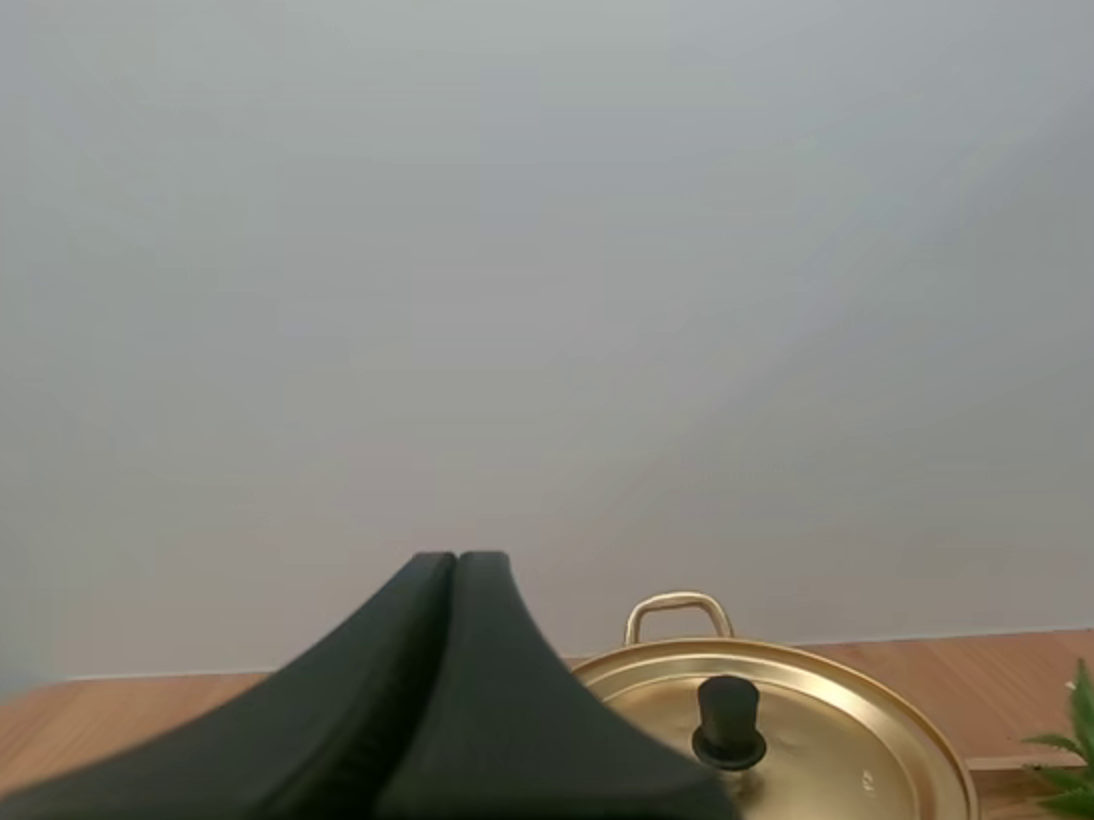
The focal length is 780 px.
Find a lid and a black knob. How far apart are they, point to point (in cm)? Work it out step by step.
Lid: pixel (857, 797), depth ≈ 27.3 cm
Black knob: pixel (729, 743), depth ≈ 28.8 cm
Gap across the image ≈ 4.4 cm
Depth gap = 28.8 - 27.3 = 1.5 cm
Straight-line distance = √(gap across the image² + depth gap²) = √(4.4² + 1.5²) = 4.6 cm
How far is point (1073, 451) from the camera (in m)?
0.481
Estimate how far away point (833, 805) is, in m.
0.271
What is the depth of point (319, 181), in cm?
43.6
